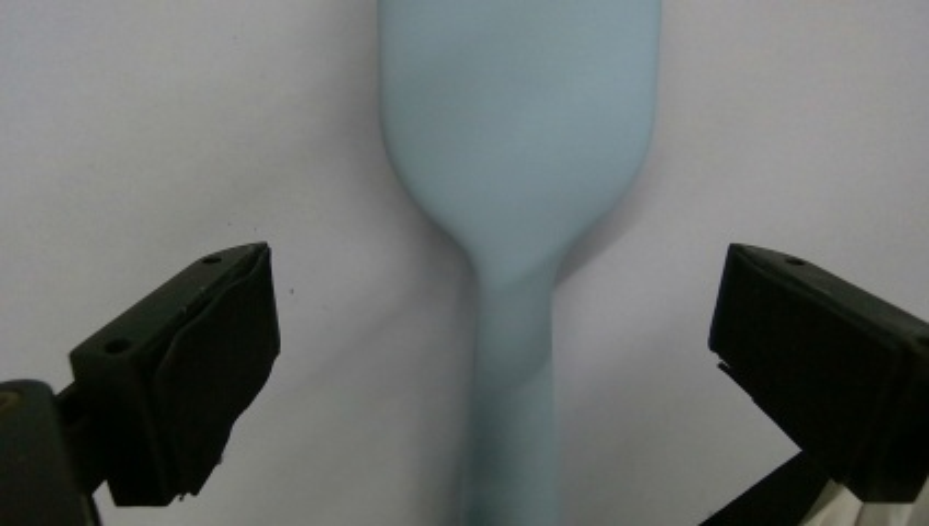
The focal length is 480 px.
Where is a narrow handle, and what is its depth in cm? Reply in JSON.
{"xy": [511, 472], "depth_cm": 13.5}
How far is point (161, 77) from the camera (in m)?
0.149
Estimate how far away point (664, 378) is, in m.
0.163
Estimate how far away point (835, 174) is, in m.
0.162
